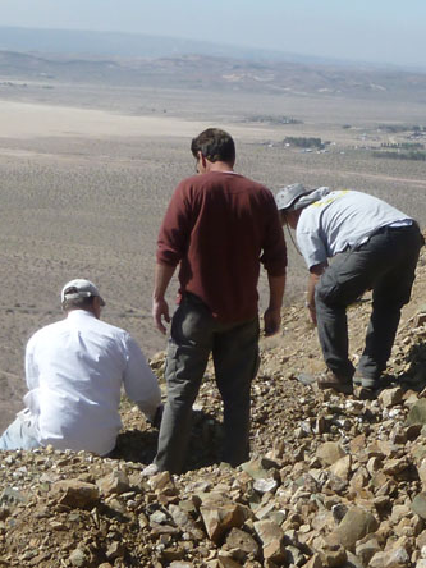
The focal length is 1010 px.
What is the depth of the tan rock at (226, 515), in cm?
357.4
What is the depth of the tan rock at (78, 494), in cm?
349.2
